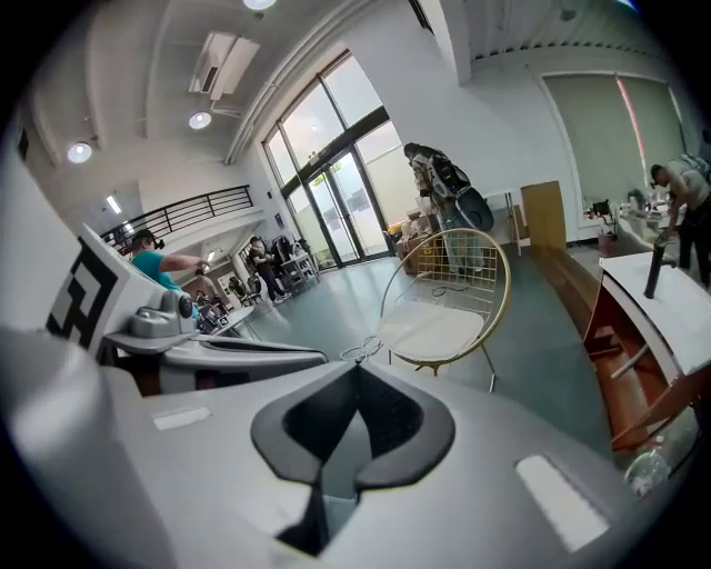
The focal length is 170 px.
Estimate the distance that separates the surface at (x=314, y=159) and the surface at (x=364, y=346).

About 13 feet apart.

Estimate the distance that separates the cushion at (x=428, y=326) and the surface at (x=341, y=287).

About 8 feet apart.

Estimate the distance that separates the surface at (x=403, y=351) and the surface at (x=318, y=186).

About 14 feet apart.

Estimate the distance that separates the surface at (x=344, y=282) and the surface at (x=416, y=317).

About 8 feet apart.

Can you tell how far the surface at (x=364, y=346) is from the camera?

Depth: 4 feet.

